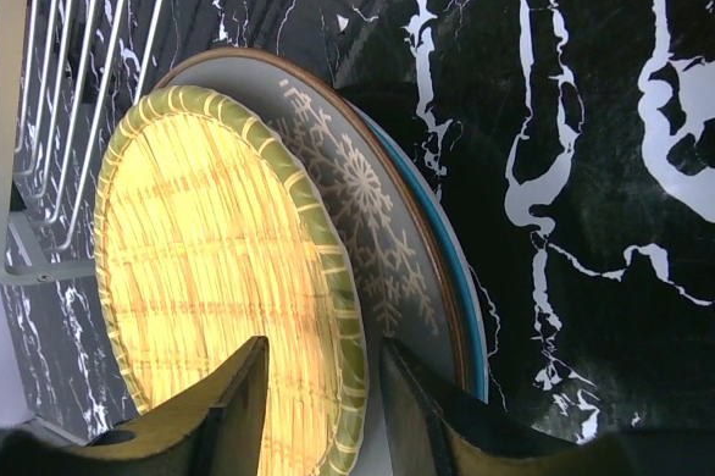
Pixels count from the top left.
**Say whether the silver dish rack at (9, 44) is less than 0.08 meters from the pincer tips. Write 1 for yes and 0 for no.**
0

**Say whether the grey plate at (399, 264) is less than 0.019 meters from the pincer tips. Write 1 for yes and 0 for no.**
0

